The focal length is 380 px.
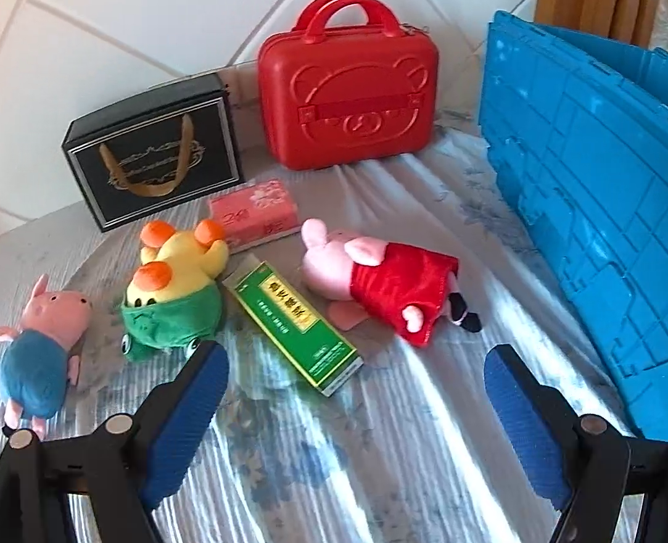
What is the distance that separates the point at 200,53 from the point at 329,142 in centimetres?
28.3

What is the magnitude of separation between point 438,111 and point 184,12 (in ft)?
1.907

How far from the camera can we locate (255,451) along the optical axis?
35.0 centimetres

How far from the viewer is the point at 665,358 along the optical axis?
0.767 ft

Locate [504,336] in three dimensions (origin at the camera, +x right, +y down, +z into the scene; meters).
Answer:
(0.204, 0.081, 0.421)

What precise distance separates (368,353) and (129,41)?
1.993 feet

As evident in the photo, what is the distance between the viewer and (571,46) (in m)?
0.293

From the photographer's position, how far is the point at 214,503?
313mm

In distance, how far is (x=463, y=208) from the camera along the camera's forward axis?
0.567 meters

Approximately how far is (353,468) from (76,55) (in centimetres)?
71.7

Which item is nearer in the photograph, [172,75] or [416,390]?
[416,390]

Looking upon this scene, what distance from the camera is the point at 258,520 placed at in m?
0.303

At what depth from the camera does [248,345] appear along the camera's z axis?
431 millimetres

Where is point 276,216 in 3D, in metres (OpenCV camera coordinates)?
(-0.078, -0.073, 0.504)

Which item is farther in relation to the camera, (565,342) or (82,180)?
(82,180)

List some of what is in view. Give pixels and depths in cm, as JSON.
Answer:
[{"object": "yellow duck plush", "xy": [176, 290], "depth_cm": 38.3}, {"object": "pink tissue pack", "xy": [256, 213], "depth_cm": 50.3}, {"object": "red case", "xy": [348, 99], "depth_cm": 54.4}, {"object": "black gift box", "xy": [154, 155], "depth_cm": 51.9}, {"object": "green box", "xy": [293, 327], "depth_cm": 38.4}, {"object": "red dress", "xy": [385, 284], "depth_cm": 38.8}]

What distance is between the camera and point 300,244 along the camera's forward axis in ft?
1.724

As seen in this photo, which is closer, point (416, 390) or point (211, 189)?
point (416, 390)
